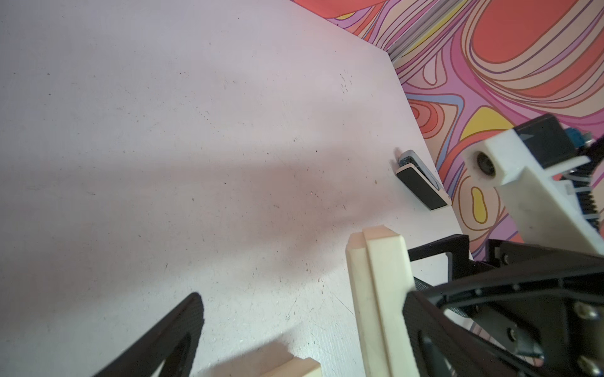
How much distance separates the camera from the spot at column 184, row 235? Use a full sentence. Seen from the camera, the spot at column 184, row 235 lies at a depth of 19.1 cm.
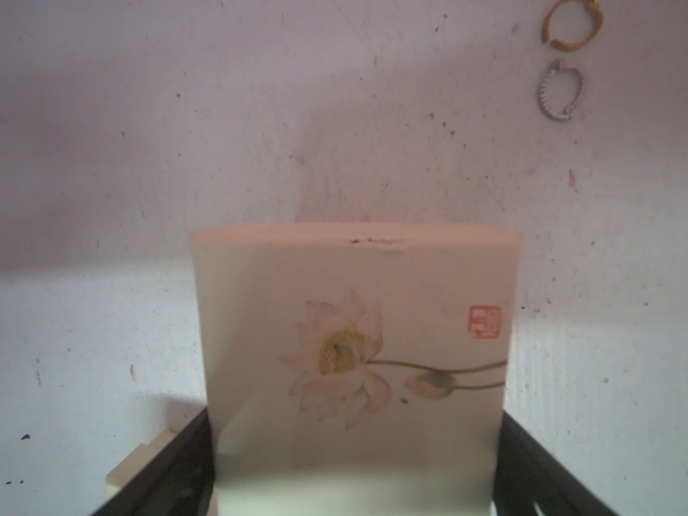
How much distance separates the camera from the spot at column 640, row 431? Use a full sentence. Seen from the camera, the spot at column 640, row 431 lies at a depth of 13.5 cm.
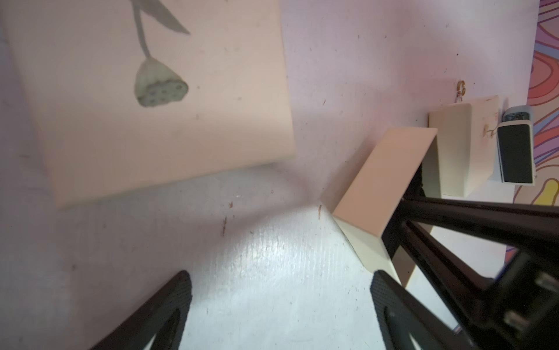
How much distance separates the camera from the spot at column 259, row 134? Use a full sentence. Seen from the camera, the spot at column 259, row 134 lies at a depth of 8.8 cm.
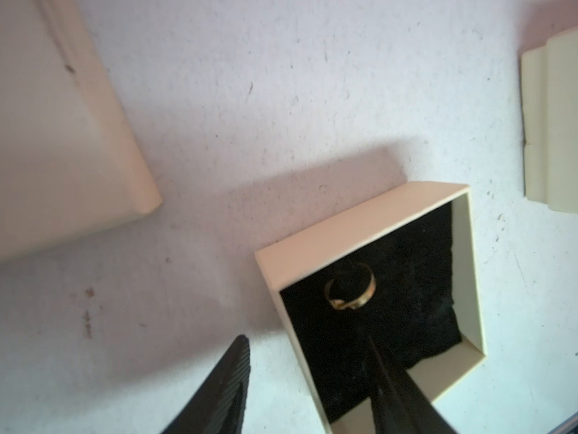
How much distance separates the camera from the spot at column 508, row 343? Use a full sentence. Seen from the camera, the spot at column 508, row 343 lies at a depth of 17.1 cm.
